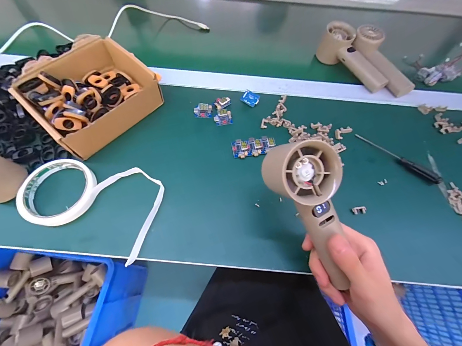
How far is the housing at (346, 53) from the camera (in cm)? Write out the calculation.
Edge pixels: (320, 42), (387, 82)
Actual size ≈ 15.6 cm
Size in pixels = √((387 − 320)² + (82 − 42)²) = 78 px
Focal length ≈ 210 px
Distance from the camera = focal length × actual size ÷ size in pixels = 210 × 15.6 ÷ 78 = 42.0 cm
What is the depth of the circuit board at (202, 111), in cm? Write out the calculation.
Edge pixels: (193, 110), (212, 110)
Actual size ≈ 3.2 cm
Size in pixels = 212 − 193 = 19 px
Distance from the camera = focal length × actual size ÷ size in pixels = 210 × 3.2 ÷ 19 = 35.4 cm
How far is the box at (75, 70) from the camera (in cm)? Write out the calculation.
Edge pixels: (43, 128), (139, 59)
Actual size ≈ 18.8 cm
Size in pixels = √((139 − 43)² + (128 − 59)²) = 118 px
Distance from the camera = focal length × actual size ÷ size in pixels = 210 × 18.8 ÷ 118 = 33.5 cm
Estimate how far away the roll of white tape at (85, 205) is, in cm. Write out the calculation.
Edge pixels: (30, 173), (149, 228)
Actual size ≈ 18.1 cm
Size in pixels = √((149 − 30)² + (228 − 173)²) = 131 px
Distance from the camera = focal length × actual size ÷ size in pixels = 210 × 18.1 ÷ 131 = 29.0 cm
